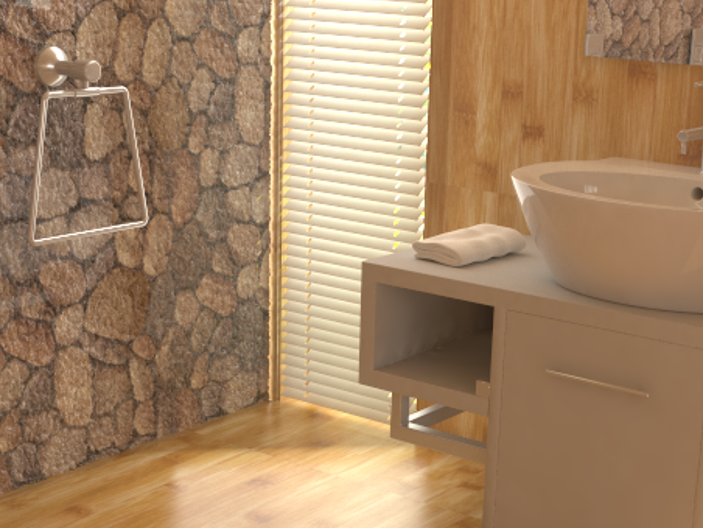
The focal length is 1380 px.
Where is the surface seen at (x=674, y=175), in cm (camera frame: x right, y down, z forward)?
(66, -18, 281)

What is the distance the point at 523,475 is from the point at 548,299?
1.20 ft

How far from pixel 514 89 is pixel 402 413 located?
80 centimetres

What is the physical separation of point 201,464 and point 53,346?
1.51ft

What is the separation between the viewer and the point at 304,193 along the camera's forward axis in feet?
11.8

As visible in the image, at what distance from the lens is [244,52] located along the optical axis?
11.3ft

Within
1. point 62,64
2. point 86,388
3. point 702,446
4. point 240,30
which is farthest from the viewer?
point 240,30

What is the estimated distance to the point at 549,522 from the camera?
2682 millimetres

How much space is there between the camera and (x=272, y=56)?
3.53m

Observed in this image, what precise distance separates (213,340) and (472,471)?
742 millimetres

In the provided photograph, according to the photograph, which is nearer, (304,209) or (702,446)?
(702,446)

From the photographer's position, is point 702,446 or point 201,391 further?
point 201,391

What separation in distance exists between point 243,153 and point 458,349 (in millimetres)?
809

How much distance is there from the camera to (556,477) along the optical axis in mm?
2657

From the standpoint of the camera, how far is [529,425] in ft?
8.78

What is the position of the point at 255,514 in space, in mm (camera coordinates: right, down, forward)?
(-209, 546, 2994)

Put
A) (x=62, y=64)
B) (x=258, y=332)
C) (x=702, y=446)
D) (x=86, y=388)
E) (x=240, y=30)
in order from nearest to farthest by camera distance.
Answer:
1. (x=702, y=446)
2. (x=62, y=64)
3. (x=86, y=388)
4. (x=240, y=30)
5. (x=258, y=332)

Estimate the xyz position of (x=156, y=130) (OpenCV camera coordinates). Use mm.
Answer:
(-448, -305, 3246)

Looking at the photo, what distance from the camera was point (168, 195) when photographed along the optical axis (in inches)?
130

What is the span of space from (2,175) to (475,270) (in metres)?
1.00

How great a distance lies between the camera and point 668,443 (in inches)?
98.2

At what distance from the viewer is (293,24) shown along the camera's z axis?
139 inches

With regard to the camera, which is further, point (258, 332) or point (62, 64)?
point (258, 332)
